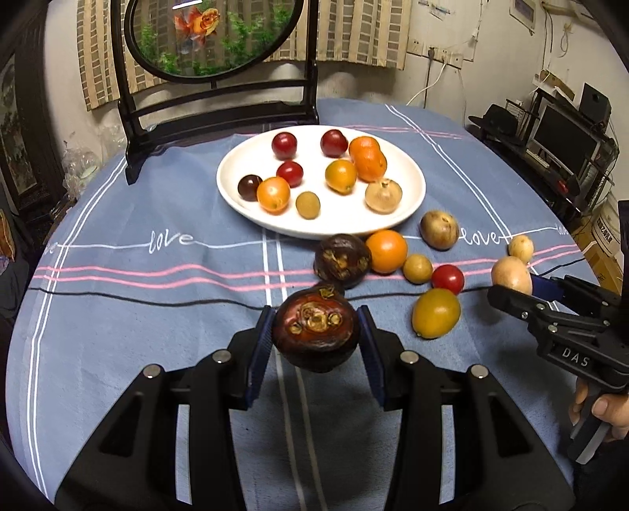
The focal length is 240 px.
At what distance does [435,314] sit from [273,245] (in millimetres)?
157

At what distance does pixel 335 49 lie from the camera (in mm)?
705

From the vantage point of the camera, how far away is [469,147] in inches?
15.91

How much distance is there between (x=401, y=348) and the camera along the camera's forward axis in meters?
0.085

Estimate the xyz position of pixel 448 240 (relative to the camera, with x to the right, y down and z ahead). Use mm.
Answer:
(139, -9, 224)

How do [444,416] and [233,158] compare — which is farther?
[233,158]

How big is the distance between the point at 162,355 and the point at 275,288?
0.373 feet

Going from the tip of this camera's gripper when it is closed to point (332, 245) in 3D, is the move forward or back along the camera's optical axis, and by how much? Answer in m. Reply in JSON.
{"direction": "forward", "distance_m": 0.058}

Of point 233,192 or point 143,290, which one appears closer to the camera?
point 143,290

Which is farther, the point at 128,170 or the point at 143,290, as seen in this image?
the point at 128,170

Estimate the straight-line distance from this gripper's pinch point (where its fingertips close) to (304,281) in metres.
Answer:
0.076

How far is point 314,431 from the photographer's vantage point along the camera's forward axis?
127mm

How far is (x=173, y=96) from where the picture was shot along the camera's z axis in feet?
2.548

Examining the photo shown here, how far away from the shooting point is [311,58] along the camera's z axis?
31.9 centimetres

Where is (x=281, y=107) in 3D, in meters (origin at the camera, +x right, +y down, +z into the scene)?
(-0.060, -0.256, 0.382)

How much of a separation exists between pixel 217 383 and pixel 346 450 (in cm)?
11.8

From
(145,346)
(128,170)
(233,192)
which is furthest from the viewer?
(128,170)

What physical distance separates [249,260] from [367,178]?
0.177 m

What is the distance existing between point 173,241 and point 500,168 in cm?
58.2

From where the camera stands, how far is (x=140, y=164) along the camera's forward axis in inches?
13.34

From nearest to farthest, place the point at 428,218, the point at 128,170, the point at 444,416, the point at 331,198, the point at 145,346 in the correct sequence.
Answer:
1. the point at 444,416
2. the point at 145,346
3. the point at 428,218
4. the point at 331,198
5. the point at 128,170

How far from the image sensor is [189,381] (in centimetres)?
6.9

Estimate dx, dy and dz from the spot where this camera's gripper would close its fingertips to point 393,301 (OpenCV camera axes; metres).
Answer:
(0.068, 0.010, 0.067)

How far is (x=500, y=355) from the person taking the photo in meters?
0.155

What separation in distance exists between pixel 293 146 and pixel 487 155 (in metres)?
0.425

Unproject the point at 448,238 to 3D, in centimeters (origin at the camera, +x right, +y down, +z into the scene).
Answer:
(13.9, -1.1, 22.3)

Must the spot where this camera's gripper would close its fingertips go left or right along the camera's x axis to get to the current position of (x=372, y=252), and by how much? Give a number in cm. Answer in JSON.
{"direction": "right", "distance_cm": 4.9}
